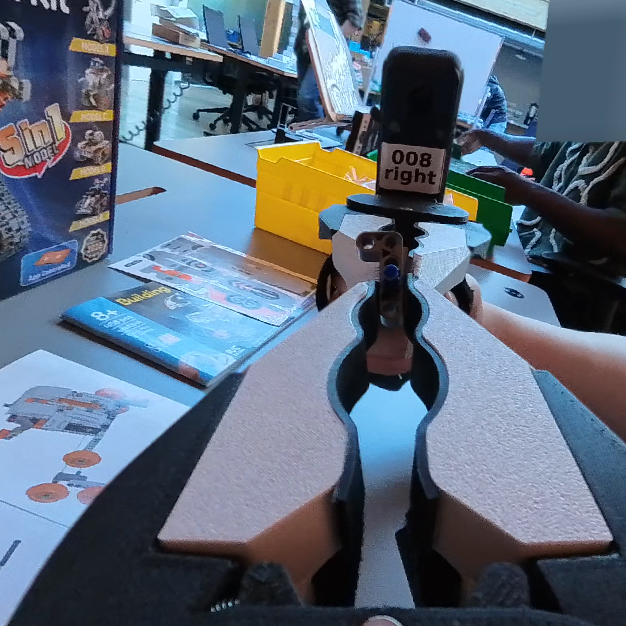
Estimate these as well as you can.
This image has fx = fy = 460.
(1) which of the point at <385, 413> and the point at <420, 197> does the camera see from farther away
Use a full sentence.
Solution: Between the point at <385, 413> and the point at <420, 197>, the more distant from the lens is the point at <385, 413>.
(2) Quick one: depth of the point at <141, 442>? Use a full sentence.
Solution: In this image, the depth of the point at <141, 442> is roughly 28.6 cm.
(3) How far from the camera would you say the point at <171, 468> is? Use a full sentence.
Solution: The point at <171, 468> appears at a camera distance of 8.0 cm.
